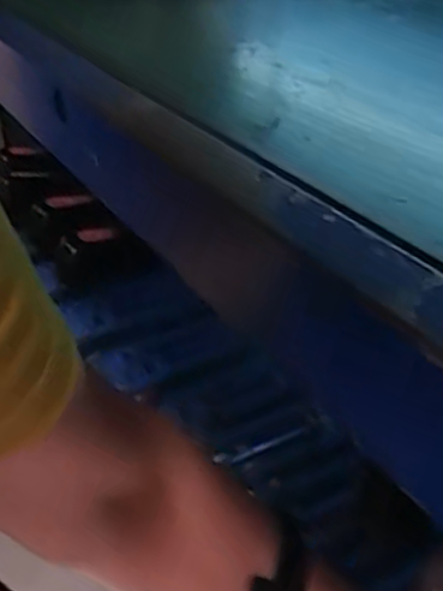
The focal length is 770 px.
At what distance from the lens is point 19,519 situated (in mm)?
351

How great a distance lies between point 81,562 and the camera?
0.389 metres

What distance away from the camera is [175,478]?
1.294 ft

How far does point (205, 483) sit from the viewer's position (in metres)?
0.406

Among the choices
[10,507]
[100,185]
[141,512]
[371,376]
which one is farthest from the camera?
[100,185]

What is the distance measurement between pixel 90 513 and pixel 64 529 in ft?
0.046

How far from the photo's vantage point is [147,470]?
38.4cm

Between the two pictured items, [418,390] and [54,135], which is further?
[54,135]

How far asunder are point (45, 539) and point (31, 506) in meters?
0.033

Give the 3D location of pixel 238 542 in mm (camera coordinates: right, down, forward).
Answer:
(9, 131, 419)

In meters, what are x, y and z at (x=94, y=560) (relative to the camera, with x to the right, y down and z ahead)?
(-0.064, 0.132, 0.390)

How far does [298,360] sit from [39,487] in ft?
0.424

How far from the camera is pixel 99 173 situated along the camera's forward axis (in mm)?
548

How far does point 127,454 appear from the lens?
37.5cm

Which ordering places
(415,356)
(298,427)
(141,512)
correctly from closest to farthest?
(415,356)
(141,512)
(298,427)

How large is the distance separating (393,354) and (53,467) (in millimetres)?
155

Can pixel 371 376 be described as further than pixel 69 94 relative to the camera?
No

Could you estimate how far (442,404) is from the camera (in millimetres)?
274

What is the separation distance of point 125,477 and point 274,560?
0.358 feet

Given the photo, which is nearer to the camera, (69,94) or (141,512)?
(141,512)

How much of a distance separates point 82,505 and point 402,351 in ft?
0.569

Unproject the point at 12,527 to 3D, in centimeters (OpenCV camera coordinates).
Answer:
(-9.6, 10.6, 35.7)

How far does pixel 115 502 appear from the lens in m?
0.378
